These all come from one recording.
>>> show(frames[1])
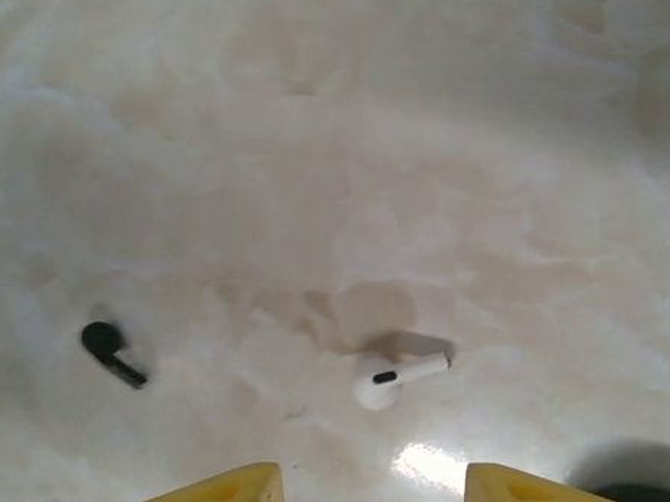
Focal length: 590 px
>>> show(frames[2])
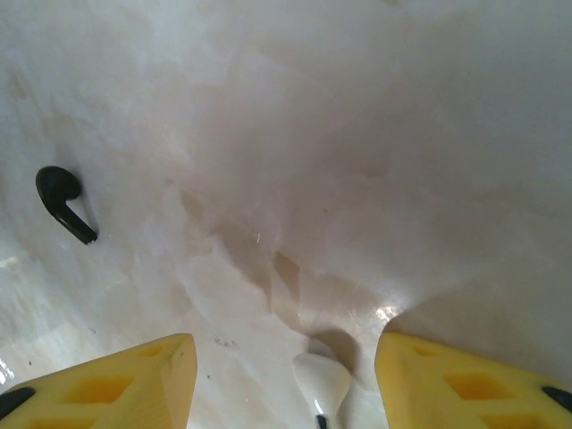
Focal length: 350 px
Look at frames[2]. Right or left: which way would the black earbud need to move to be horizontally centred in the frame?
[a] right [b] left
[a]
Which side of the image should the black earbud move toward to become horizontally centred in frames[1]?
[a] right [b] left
[a]
